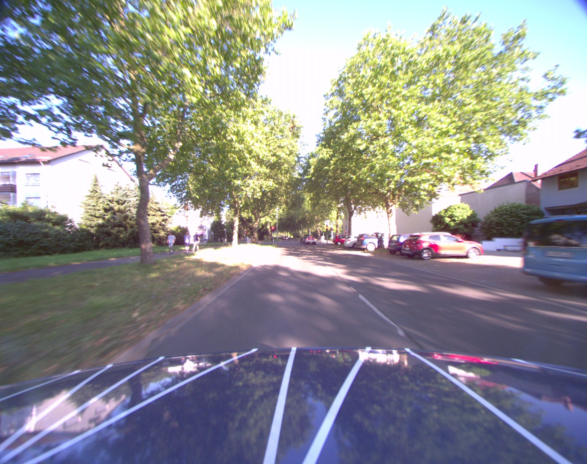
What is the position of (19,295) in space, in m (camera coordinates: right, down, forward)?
(-6.47, 1.51, 5.19)

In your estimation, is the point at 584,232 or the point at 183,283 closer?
the point at 584,232

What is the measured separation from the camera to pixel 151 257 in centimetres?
974

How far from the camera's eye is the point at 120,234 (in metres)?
27.6

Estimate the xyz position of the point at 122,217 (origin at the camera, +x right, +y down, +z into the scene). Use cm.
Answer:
(-2207, -179, 2854)

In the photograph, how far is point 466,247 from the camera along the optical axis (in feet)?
38.9

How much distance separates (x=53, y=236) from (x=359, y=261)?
969 inches

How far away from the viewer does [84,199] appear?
94.7 ft

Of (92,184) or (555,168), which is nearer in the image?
(555,168)

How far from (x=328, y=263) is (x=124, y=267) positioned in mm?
10115

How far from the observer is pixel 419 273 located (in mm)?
8842

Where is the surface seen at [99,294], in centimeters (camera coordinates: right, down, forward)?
(-498, 160, 565)

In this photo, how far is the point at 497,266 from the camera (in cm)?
956

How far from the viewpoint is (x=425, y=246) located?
11.8 m

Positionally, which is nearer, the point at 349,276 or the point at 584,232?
the point at 584,232

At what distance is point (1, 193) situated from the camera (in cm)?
2533

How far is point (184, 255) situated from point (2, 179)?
102 ft

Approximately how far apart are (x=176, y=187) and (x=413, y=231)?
35277mm

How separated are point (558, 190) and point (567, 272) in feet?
66.0

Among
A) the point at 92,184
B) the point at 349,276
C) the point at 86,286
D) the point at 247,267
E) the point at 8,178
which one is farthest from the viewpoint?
the point at 8,178

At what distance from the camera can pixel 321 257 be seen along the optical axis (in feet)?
55.4

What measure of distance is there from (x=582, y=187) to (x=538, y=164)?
29961mm

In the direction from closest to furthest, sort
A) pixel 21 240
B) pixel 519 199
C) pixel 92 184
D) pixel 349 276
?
pixel 349 276, pixel 21 240, pixel 519 199, pixel 92 184
